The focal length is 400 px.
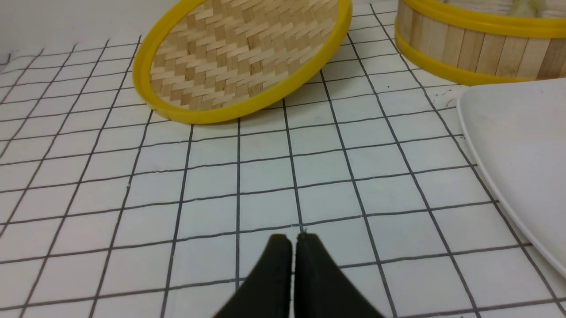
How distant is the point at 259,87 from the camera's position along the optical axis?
40.8cm

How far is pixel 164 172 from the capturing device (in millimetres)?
360

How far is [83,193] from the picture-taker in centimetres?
34.8

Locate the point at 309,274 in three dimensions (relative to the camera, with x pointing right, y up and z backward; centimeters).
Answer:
(0.6, -2.5, -9.1)

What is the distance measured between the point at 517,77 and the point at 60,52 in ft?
1.88

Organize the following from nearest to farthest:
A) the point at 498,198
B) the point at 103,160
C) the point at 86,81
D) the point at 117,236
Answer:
1. the point at 498,198
2. the point at 117,236
3. the point at 103,160
4. the point at 86,81

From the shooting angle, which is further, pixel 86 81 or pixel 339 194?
pixel 86 81

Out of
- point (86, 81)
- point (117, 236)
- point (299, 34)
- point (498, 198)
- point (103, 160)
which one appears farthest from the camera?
point (86, 81)

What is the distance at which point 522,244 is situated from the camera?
26.9cm

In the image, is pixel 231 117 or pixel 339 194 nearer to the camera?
pixel 339 194

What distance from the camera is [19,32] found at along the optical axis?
0.56 meters

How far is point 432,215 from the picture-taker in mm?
295

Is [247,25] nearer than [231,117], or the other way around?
[231,117]

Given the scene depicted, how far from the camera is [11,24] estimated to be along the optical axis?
55.6cm

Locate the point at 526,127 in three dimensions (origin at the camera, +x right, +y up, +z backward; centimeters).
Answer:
(21.0, 3.2, -34.8)

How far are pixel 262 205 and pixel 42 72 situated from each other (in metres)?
0.39

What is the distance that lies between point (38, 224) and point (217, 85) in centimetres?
22.0

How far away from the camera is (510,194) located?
0.30 m

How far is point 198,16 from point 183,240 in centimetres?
34.8

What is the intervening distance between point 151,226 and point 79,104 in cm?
22.8

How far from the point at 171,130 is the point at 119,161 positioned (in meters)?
0.06

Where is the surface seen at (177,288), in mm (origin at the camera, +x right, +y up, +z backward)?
(-73, -84, -270)

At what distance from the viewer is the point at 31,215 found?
1.096ft
